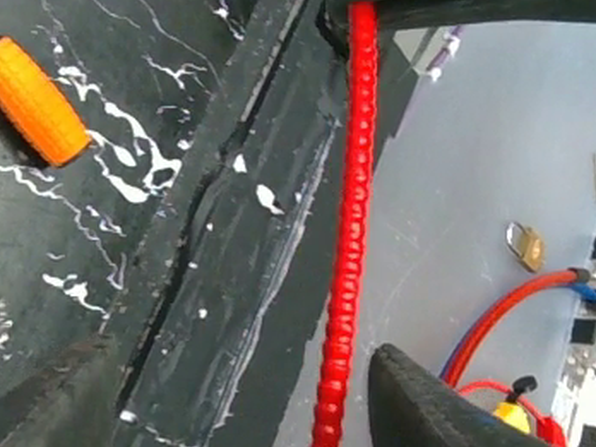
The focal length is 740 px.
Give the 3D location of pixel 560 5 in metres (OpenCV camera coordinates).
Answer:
(0.050, -0.042, 0.148)

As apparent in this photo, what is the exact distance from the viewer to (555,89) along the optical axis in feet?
2.648

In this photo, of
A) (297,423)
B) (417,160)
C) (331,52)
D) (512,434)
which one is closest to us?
(512,434)

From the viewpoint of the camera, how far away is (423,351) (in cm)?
61.8

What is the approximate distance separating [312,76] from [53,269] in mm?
241

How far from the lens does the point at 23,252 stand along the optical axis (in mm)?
361

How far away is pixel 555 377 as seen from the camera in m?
0.801

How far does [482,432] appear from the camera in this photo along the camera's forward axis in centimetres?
9.6

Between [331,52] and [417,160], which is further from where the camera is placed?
[417,160]

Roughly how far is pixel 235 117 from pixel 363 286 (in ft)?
0.558

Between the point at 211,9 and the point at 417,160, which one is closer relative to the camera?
the point at 211,9

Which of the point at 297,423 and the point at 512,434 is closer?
the point at 512,434

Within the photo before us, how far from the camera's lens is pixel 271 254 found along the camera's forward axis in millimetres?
491

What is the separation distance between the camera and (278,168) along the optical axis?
500 millimetres

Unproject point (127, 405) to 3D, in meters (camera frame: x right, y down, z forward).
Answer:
(-0.096, 0.102, 0.407)

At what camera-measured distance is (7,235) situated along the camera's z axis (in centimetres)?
35.5

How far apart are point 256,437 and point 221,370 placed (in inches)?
2.15

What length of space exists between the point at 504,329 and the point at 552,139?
218 millimetres

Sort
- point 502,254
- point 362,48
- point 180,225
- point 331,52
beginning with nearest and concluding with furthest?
1. point 362,48
2. point 180,225
3. point 331,52
4. point 502,254

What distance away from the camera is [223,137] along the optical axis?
465 mm

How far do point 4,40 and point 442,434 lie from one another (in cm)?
30.8

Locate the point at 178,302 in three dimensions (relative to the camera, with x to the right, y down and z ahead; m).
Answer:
(-0.071, 0.047, 0.436)
